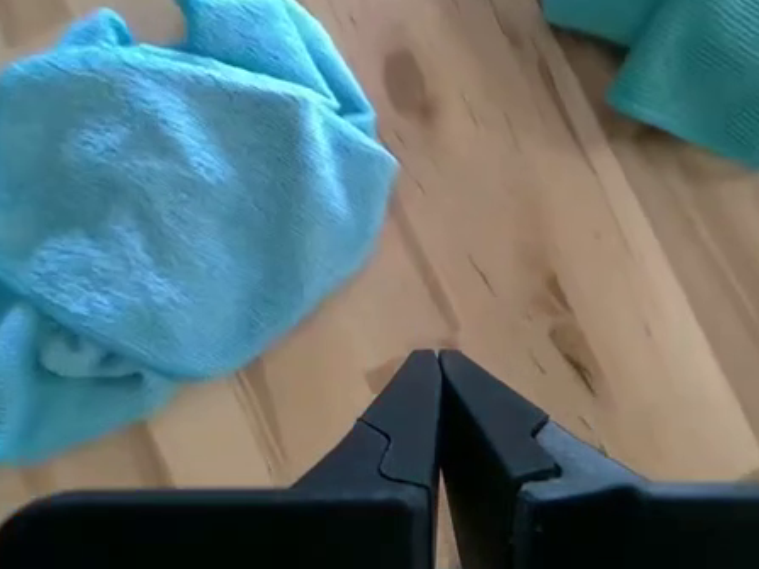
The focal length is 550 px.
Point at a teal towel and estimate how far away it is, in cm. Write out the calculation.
Position in the image: (160, 216)
Edge pixels: (3, 72), (173, 391)
Size in the image = sqrt((173 - 3)**2 + (391 - 72)**2) = 361 px
True size ~ 13.2 cm
Depth = focal length * true size / size in the image = 550 * 13.2 / 361 = 20.1 cm
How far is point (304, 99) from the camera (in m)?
0.190
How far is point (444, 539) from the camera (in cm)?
21.9
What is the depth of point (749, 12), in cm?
18.4
